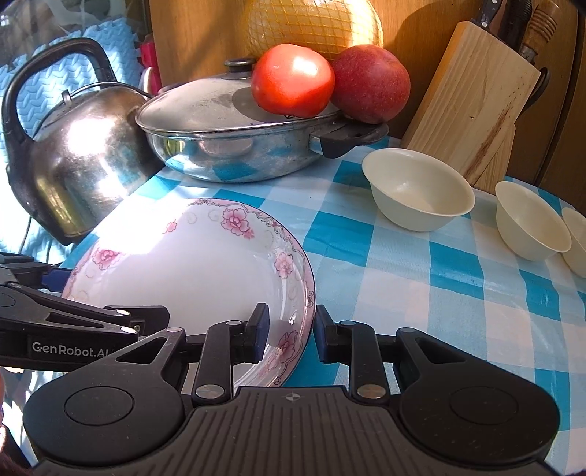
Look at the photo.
Please verify whether the lens is less than 43cm from the netted yellow fruit at (x=314, y=26). (yes/no) Yes
Give me the range from the camera to the apple at (x=370, y=82). (Unit: cm) I'd say 20.0cm.
When you look at this picture and think about how far things are from the camera, which would you say is nearer, the wooden knife block at (x=476, y=95) or the blue-check tablecloth at (x=421, y=293)? The blue-check tablecloth, I think.
From the camera's point of view, which is nearer: the tomato at (x=293, y=78) or the lidded steel pan at (x=234, y=135)? It's the tomato.
Which lies at a shorter distance from the camera: the white plate at (x=205, y=271) or point (x=488, y=252)? the white plate at (x=205, y=271)
Estimate the distance that separates the blue-check tablecloth at (x=421, y=293) and the apple at (x=370, y=82). (Unit: cm) That's roughly 18.2cm.
how far apart the lidded steel pan at (x=234, y=135) and the netted yellow fruit at (x=314, y=26)
(Unit: cm) Estimated: 13.8cm.
